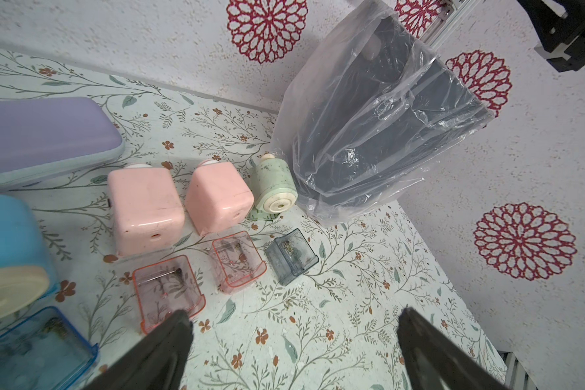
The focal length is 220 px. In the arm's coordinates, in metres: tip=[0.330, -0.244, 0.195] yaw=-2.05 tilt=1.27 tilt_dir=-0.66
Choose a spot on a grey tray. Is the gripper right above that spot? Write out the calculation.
Grey tray: at (291, 256)
Where the gripper would land: (202, 372)
Error right in the picture ≈ 0.086 m
Error up in the picture ≈ 0.135 m
Picture right, in the arm's axes = (cos(yaw), sin(yaw)) = (cos(-2.05), sin(-2.05)) = (-0.461, -0.887)
Picture up, in the arm's axes = (-sin(yaw), cos(yaw)) = (0.887, -0.461)
Move = error right × picture right + error up × picture up = 0.086 × (-0.461, -0.887) + 0.135 × (0.887, -0.461) = (0.080, -0.139) m
New position = tip + move = (0.330, -0.244) + (0.080, -0.139) = (0.410, -0.383) m
Length of the move = √(0.080² + (-0.139)²) = 0.160 m
Lined up (within 0.02 m)? 0.160 ≥ 0.02, so no
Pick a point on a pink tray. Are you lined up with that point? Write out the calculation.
Pink tray: at (167, 290)
Where the gripper would land: (202, 372)
Error right in the picture ≈ -0.056 m
Error up in the picture ≈ 0.062 m
Picture right, in the arm's axes = (cos(yaw), sin(yaw)) = (cos(-2.05), sin(-2.05)) = (-0.461, -0.887)
Picture up, in the arm's axes = (-sin(yaw), cos(yaw)) = (0.887, -0.461)
Move = error right × picture right + error up × picture up = -0.056 × (-0.461, -0.887) + 0.062 × (0.887, -0.461) = (0.081, 0.021) m
New position = tip + move = (0.330, -0.244) + (0.081, 0.021) = (0.411, -0.223) m
Length of the move = √(0.081² + 0.021²) = 0.084 m
Lined up (within 0.02 m)? 0.084 ≥ 0.02, so no
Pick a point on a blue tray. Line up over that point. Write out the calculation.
Blue tray: at (41, 344)
Where the gripper would land: (202, 372)
Error right in the picture ≈ -0.127 m
Error up in the picture ≈ 0.008 m
Picture right, in the arm's axes = (cos(yaw), sin(yaw)) = (cos(-2.05), sin(-2.05)) = (-0.461, -0.887)
Picture up, in the arm's axes = (-sin(yaw), cos(yaw)) = (0.887, -0.461)
Move = error right × picture right + error up × picture up = -0.127 × (-0.461, -0.887) + 0.008 × (0.887, -0.461) = (0.066, 0.109) m
New position = tip + move = (0.330, -0.244) + (0.066, 0.109) = (0.396, -0.135) m
Length of the move = √(0.066² + 0.109²) = 0.127 m
Lined up already (within 0.02 m)? 0.127 ≥ 0.02, so no
